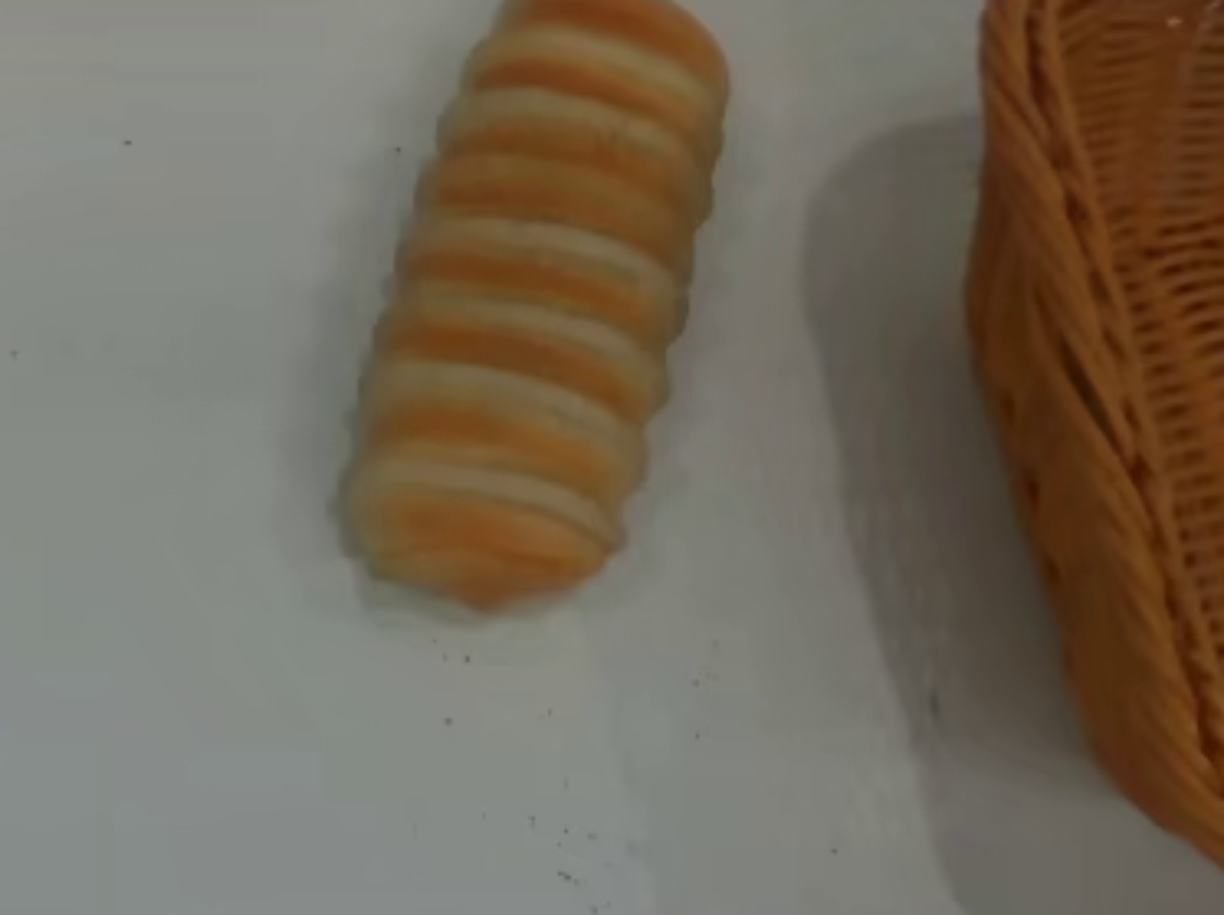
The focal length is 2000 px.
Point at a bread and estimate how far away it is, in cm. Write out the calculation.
Pixel: (539, 306)
Opposite edges: (401, 250), (678, 331)
Span in the image = √((678 − 401)² + (331 − 250)²) = 289 px
True span ≈ 6.3 cm
Depth = focal length × true span ÷ span in the image = 2000 × 6.3 ÷ 289 = 43.6 cm
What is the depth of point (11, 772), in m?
0.432
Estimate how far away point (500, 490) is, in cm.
41.4
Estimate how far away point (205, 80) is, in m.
0.474
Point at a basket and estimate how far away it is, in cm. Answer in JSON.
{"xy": [1173, 241], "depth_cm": 47.2}
